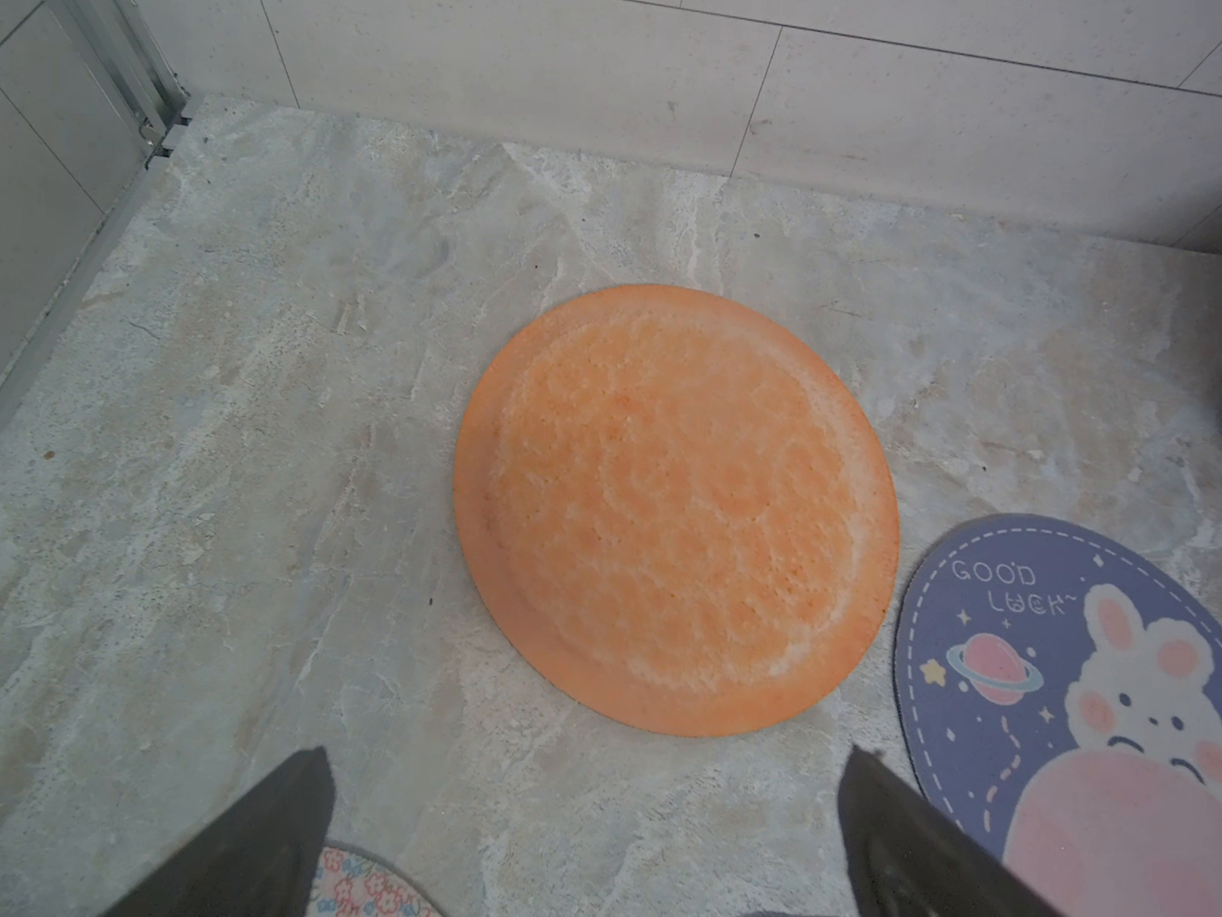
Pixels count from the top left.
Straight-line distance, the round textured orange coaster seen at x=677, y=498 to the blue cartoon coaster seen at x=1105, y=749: 20.2 centimeters.
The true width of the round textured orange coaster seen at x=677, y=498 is 21.1 centimeters.
